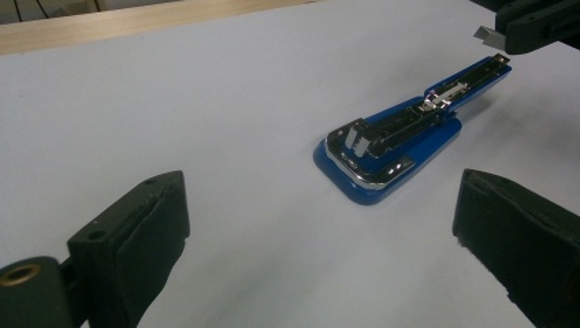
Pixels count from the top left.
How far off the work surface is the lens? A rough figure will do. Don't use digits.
sixteen centimetres
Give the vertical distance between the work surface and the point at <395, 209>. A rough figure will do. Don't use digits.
zero centimetres
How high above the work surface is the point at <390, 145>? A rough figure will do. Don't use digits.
three centimetres
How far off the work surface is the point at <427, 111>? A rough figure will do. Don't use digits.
three centimetres
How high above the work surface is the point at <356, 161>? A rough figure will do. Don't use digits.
two centimetres
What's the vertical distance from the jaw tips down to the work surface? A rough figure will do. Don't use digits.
seven centimetres
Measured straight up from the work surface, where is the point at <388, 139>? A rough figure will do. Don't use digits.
three centimetres
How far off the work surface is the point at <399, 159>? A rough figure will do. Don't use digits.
two centimetres
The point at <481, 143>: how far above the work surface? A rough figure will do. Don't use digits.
zero centimetres
